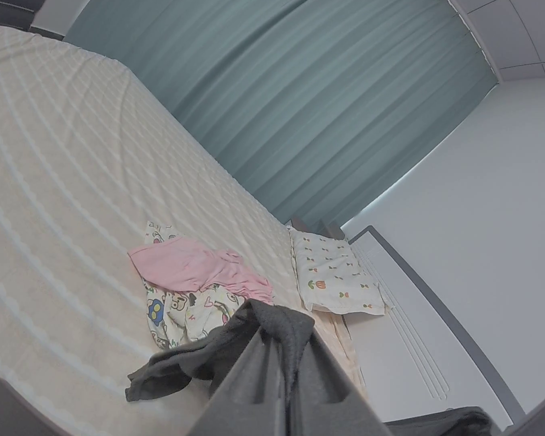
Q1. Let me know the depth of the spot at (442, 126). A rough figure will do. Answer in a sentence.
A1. The distance between the lens and the spot at (442, 126) is 1.4 m.

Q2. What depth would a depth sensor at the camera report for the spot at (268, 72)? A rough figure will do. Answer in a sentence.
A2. The depth at the spot at (268, 72) is 1.3 m.

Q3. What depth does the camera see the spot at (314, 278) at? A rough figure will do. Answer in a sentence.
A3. The z-distance from the camera to the spot at (314, 278) is 0.9 m.

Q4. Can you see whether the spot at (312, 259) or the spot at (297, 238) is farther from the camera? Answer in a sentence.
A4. Between the spot at (312, 259) and the spot at (297, 238), the greater distance from the camera belongs to the spot at (297, 238).

